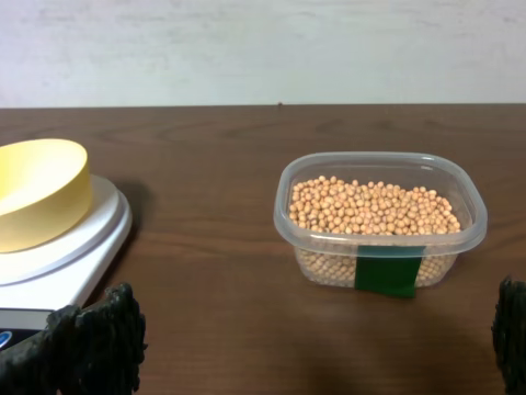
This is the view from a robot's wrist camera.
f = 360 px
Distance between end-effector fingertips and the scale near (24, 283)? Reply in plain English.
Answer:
11.7 inches.
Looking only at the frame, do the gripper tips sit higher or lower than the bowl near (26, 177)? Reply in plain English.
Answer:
The gripper tips are lower in the frame.
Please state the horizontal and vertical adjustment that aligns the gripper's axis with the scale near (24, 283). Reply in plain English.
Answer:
The gripper should go 9.0 inches left and 4.3 inches down.
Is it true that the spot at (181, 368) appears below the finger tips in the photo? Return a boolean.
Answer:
True.
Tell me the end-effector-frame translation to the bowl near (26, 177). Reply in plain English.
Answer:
The TCP reaches the bowl near (26, 177) after a tool-frame translation of 10.6 inches left, 2.0 inches down and 9.2 inches forward.
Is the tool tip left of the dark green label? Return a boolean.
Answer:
true
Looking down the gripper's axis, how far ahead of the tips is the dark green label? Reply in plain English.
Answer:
6.0 inches along the approach axis.
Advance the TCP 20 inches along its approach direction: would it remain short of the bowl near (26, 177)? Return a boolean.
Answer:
false
